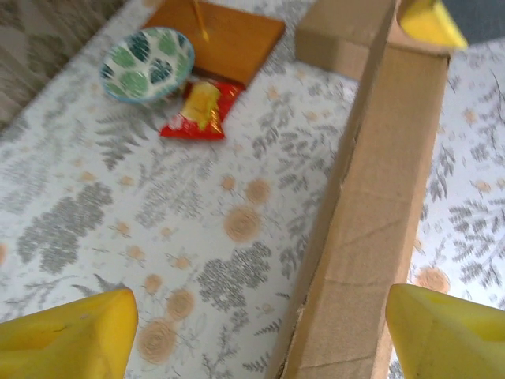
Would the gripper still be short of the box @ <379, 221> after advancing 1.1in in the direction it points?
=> Yes
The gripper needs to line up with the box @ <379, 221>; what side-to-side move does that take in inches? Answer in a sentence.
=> In the left-right direction, the box @ <379, 221> is displaced from the claw by 2.5in right.
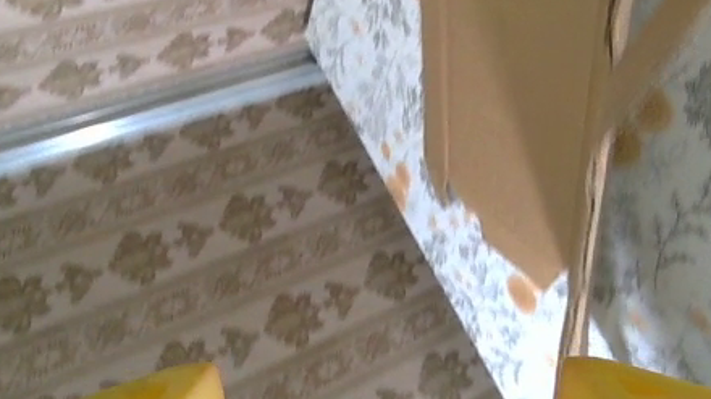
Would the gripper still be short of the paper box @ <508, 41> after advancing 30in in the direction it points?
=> No
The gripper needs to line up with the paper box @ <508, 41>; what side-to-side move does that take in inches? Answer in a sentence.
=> In the left-right direction, the paper box @ <508, 41> is displaced from the claw by 3.8in right.
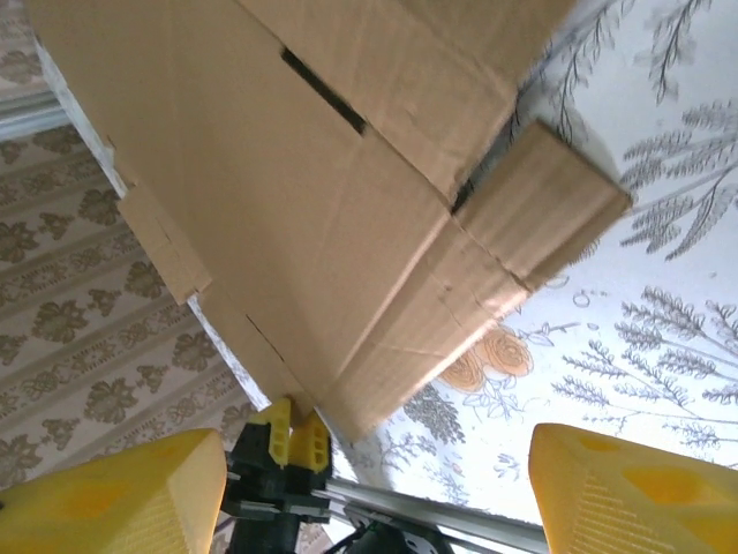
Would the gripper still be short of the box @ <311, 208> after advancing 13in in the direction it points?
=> No
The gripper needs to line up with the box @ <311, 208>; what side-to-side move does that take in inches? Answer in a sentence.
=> In the left-right direction, the box @ <311, 208> is displaced from the claw by 1.3in left.
